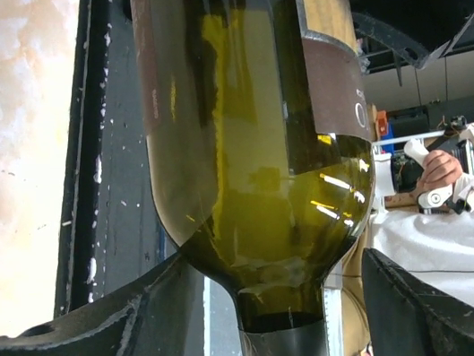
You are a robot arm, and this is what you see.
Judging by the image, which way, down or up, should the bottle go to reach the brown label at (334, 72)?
Up.
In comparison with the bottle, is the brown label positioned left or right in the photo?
Right.
